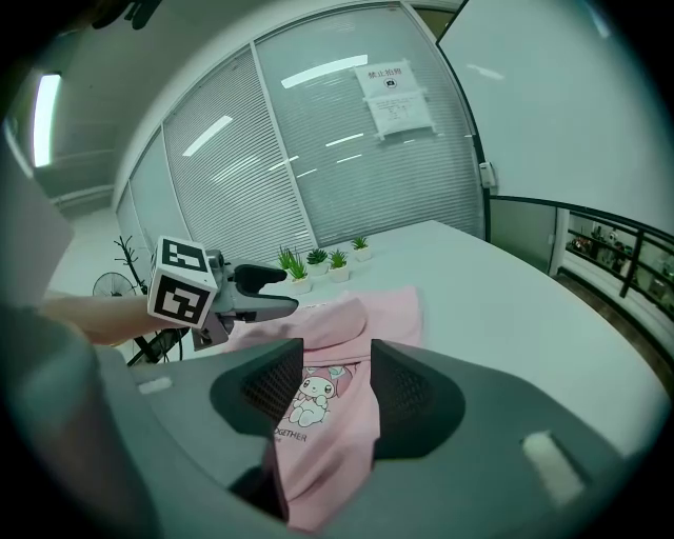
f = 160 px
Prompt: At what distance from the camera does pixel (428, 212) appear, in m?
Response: 0.830 metres

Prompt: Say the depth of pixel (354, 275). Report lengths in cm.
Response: 46.7 centimetres

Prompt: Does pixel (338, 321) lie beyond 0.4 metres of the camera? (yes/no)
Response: no

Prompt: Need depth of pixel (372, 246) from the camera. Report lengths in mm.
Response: 662 millimetres

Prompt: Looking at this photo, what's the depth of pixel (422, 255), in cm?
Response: 44.3 centimetres

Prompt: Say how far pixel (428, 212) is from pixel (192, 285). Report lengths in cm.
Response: 102.7 centimetres

